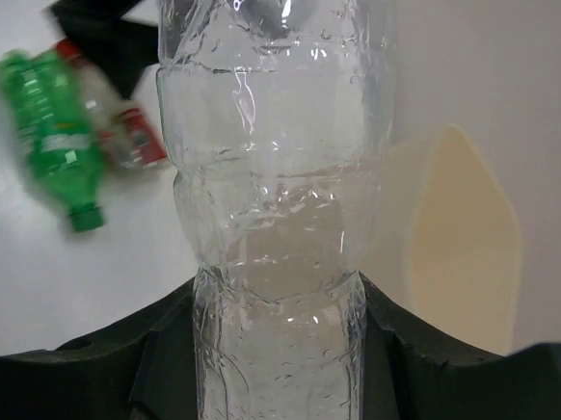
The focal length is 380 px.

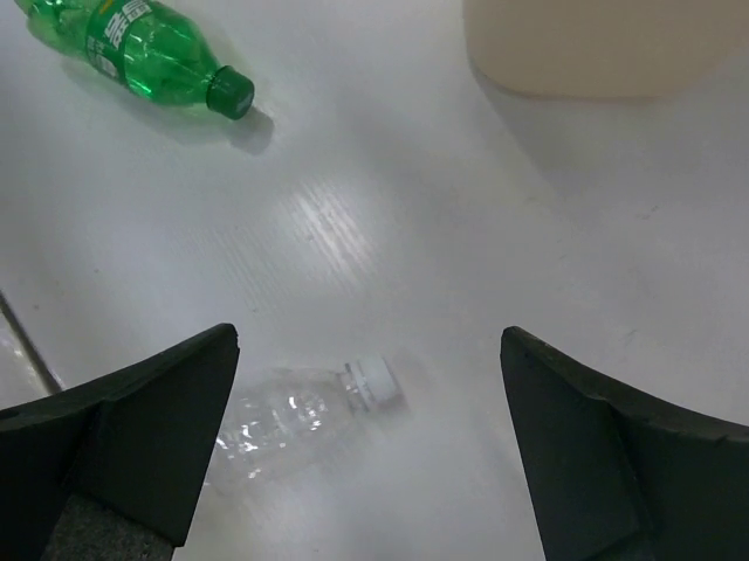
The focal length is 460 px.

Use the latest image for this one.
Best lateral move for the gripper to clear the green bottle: right.
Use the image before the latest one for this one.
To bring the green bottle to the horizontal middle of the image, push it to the right.
